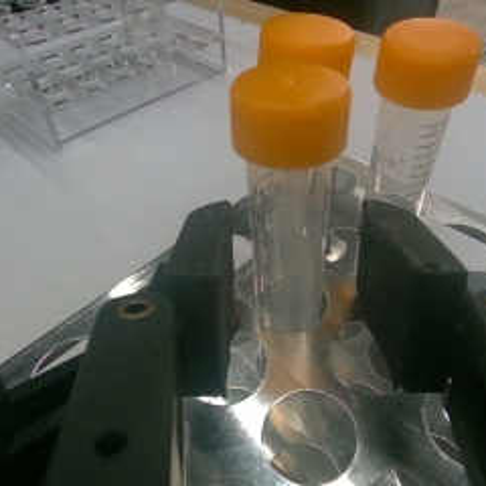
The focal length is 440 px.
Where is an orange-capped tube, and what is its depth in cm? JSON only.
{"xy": [304, 37], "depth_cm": 9.0}
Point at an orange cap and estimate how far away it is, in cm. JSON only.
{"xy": [430, 47], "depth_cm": 8.9}
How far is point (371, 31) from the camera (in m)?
1.50
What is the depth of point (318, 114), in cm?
7.0
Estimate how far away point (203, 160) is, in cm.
28.1
